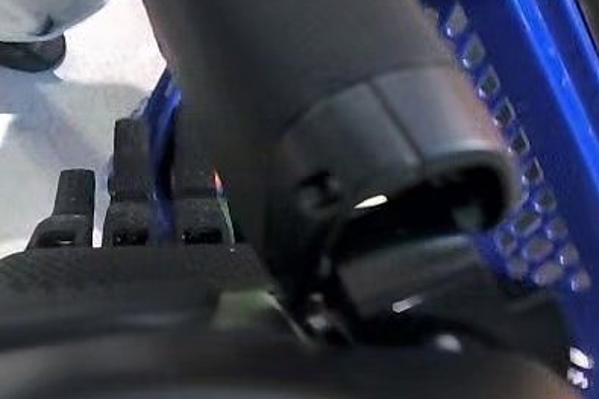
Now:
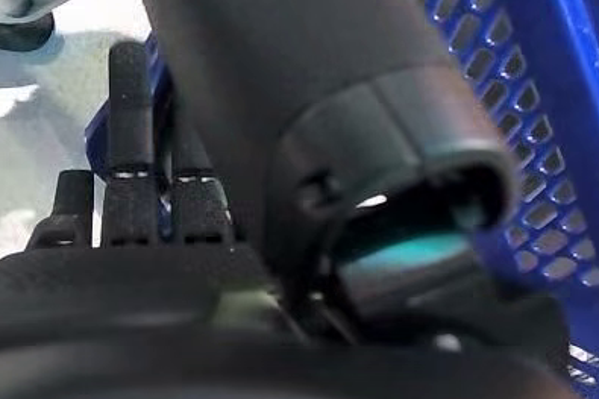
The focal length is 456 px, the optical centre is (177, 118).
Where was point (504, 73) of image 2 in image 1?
[480, 91]
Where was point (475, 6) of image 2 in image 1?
[449, 32]
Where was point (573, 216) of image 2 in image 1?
[556, 223]
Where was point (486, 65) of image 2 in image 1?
hidden
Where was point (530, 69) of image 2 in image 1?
[503, 87]
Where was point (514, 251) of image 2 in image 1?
[506, 256]
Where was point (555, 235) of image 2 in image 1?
[541, 242]
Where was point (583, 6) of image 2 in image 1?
[548, 29]
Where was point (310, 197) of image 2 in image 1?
on the gripper
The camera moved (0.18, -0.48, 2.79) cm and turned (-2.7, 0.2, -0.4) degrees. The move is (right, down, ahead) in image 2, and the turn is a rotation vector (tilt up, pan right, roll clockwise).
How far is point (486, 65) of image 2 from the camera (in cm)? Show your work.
Match in image 1: hidden, so can't triangulate
Depth ≈ 33.6 cm
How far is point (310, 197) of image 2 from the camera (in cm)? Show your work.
Match in image 1: it moves with the camera, so can't triangulate
Depth ≈ 5.5 cm
